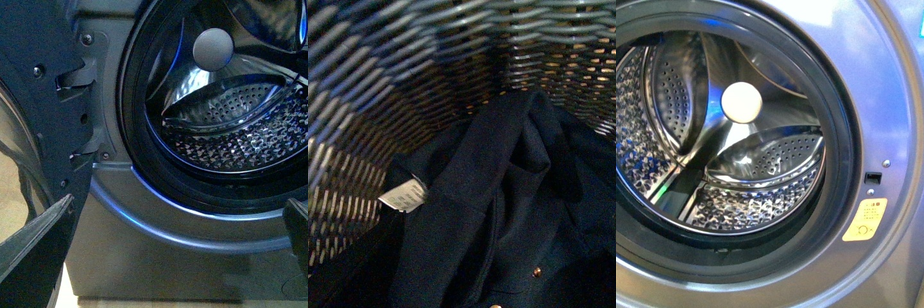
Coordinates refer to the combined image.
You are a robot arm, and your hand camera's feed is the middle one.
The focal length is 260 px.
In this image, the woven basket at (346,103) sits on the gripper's left.
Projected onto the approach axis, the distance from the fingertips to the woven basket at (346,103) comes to 2.7 in.
